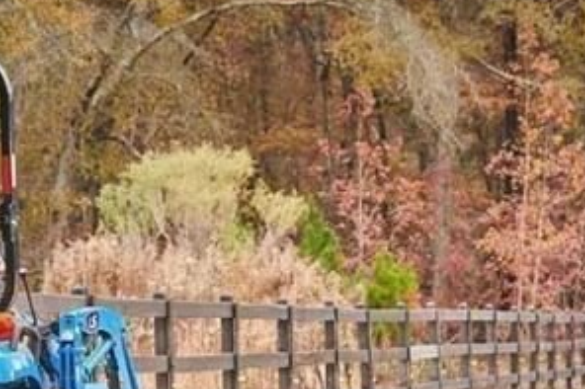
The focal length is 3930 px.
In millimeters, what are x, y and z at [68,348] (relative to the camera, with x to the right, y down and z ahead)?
(-952, 654, 16658)

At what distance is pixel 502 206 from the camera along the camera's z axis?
77534 millimetres

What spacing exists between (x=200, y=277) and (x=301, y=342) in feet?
6.48

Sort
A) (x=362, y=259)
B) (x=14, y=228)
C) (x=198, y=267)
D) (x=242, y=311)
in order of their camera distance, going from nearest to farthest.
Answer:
(x=14, y=228)
(x=242, y=311)
(x=198, y=267)
(x=362, y=259)

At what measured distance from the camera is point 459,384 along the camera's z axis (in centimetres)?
4129

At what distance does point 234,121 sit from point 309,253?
852 inches

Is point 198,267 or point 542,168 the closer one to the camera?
point 198,267

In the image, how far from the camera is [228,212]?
50877 millimetres

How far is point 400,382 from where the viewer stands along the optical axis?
3752 cm

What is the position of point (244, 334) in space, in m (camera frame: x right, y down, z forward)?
(-0.42, 1.21, 33.83)

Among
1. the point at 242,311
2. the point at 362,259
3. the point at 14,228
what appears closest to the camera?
the point at 14,228

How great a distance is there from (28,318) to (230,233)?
2977 centimetres

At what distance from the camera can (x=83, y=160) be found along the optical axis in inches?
2429

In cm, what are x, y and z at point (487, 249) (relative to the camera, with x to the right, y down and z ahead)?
(380, 108, 7682)

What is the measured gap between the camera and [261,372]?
112ft

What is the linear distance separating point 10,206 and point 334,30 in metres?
52.2

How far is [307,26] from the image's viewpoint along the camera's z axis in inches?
3073

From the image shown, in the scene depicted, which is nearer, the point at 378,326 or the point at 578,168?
the point at 378,326

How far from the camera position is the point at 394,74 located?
206ft

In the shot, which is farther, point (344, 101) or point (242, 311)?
point (344, 101)

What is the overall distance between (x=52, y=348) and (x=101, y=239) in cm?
2243

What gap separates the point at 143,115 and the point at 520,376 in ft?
60.8

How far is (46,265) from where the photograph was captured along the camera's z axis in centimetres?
4081
